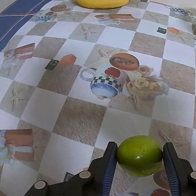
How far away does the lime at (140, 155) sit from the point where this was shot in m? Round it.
That's 0.10m.
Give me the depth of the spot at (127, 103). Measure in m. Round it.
0.23m or so.
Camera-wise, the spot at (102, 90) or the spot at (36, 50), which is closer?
Going with the spot at (102, 90).
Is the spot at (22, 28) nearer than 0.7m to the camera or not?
yep
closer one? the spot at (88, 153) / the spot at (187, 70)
Closer: the spot at (88, 153)
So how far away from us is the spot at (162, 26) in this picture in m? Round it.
I'd say 0.31m.
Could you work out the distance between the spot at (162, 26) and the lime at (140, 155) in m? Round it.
Close to 0.32m.
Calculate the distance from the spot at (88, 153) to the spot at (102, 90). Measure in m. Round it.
I get 0.10m.
